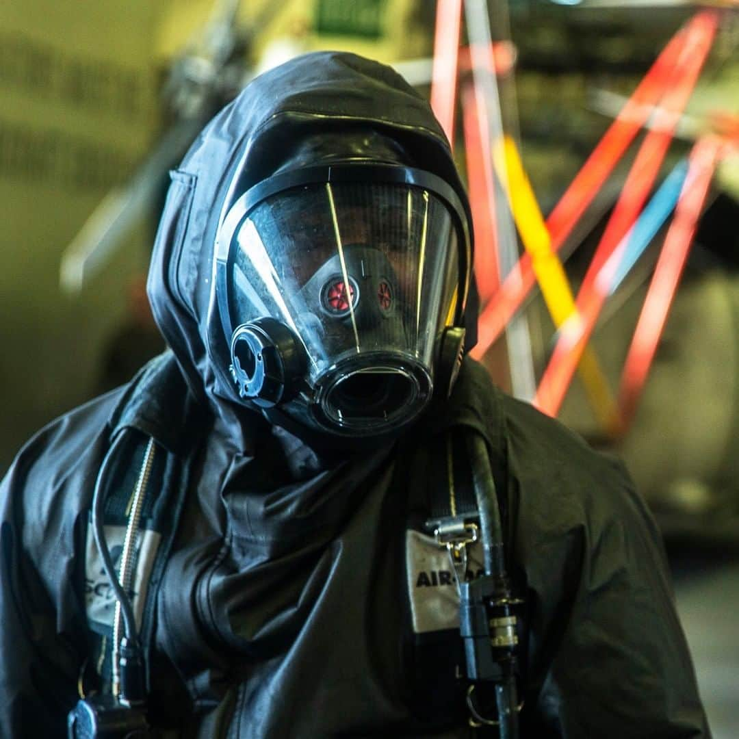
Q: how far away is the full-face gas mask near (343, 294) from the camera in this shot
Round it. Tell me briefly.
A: About 1.4 m from the camera.
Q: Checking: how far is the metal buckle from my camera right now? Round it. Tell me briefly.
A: 1.4 m, roughly.
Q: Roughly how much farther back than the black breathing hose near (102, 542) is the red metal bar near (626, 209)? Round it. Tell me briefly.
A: Something like 2.3 m.
